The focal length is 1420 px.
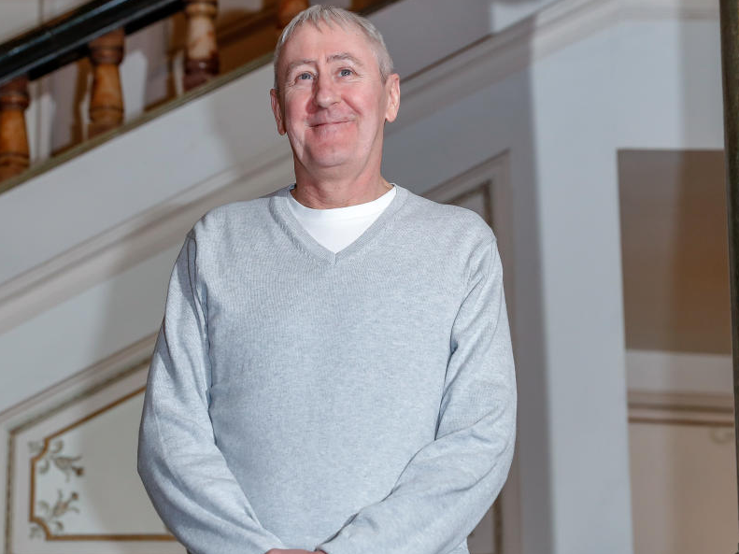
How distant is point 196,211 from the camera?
4.55 metres

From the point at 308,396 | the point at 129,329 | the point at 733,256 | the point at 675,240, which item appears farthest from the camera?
the point at 675,240

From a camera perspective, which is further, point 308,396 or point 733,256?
point 733,256

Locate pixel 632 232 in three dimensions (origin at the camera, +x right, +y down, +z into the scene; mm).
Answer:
(1018, -174, 5557)

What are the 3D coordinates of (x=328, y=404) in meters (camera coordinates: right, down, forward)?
(-0.06, 0.17, 1.94)

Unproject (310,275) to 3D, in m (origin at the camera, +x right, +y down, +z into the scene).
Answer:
(-0.08, 0.00, 2.04)

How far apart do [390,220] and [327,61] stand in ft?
0.81

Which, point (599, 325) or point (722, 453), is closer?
point (599, 325)

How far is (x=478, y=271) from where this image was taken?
2.08 metres

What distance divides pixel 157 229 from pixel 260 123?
0.51m

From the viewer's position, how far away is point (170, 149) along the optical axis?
470 centimetres

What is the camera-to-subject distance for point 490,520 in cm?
446

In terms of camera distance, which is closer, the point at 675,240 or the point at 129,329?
the point at 129,329

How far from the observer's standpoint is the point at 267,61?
477 centimetres

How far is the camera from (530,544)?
4.42m

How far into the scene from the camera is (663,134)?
4.76 m

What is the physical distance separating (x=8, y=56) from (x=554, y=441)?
216 cm

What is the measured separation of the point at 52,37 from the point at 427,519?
320cm

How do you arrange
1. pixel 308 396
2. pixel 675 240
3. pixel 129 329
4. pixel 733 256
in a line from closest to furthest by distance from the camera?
pixel 308 396 → pixel 733 256 → pixel 129 329 → pixel 675 240

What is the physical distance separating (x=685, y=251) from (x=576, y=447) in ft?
4.98

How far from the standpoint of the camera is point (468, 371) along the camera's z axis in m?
1.99

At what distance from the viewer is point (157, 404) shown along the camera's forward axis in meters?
2.03

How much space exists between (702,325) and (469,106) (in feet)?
6.64
